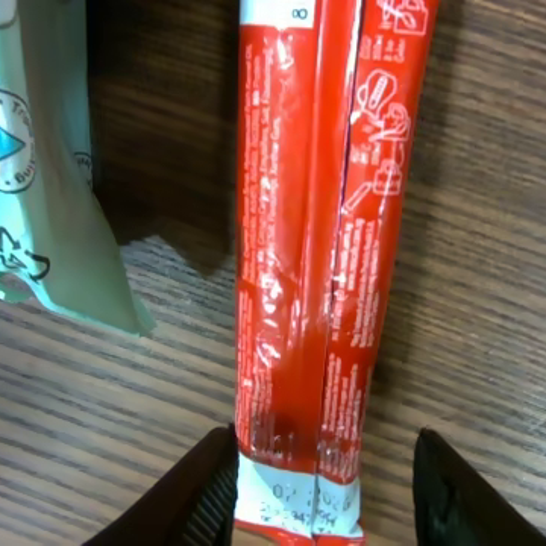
> What horizontal-and-vertical displacement aligns the gripper with the red stick pack in cm? Use a full sentence.
Aligning the claw with the red stick pack in the tool frame takes 0.2 cm right and 7.0 cm up.
> Along the approach vector, what's the offset from the TCP to the red stick pack in cm? Use a full sentence.
Moving straight along its axis, the tool tip reaches the level of the red stick pack after 0.5 cm.
